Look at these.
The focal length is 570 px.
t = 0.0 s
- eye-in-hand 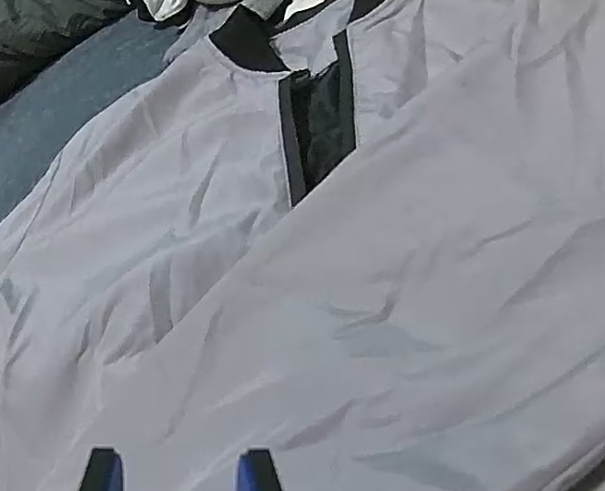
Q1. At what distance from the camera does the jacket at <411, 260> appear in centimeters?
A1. 21.1

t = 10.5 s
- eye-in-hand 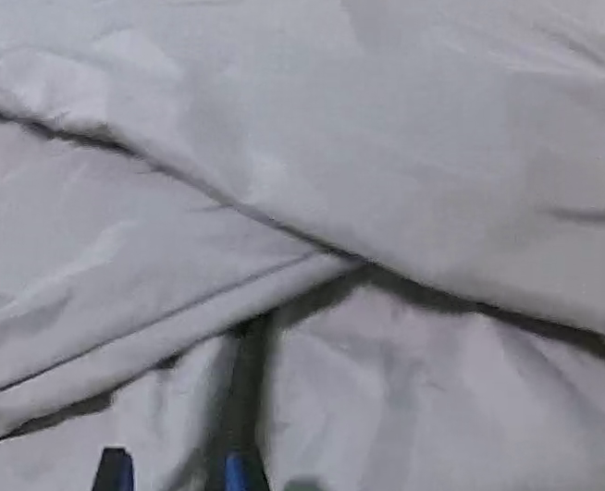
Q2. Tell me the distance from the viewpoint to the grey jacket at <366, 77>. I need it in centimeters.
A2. 20.0

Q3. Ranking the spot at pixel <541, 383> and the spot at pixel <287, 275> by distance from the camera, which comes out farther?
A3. spot at pixel <287, 275>

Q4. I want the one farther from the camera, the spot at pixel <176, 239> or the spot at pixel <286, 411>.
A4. spot at pixel <176, 239>

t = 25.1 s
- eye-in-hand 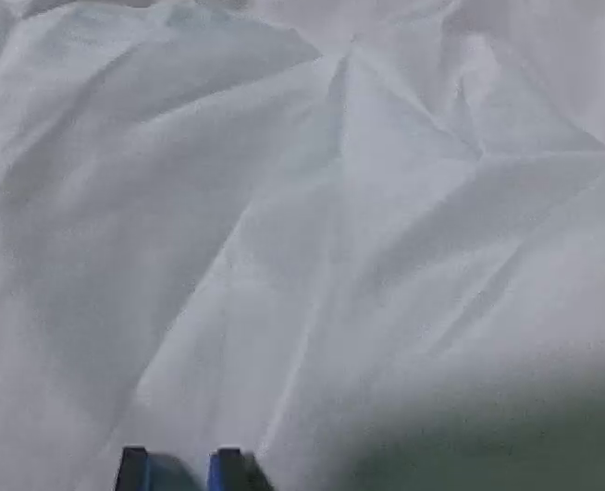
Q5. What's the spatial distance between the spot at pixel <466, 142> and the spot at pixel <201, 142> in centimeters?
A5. 6.1

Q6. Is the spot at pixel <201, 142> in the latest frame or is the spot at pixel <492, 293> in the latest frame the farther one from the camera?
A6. spot at pixel <201, 142> in the latest frame

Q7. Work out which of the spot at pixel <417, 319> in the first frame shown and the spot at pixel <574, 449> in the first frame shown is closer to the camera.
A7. spot at pixel <574, 449> in the first frame shown

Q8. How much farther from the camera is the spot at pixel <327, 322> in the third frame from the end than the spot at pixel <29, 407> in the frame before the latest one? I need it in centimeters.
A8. 3.5

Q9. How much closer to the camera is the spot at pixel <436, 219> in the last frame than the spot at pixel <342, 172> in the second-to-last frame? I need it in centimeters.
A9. 6.6

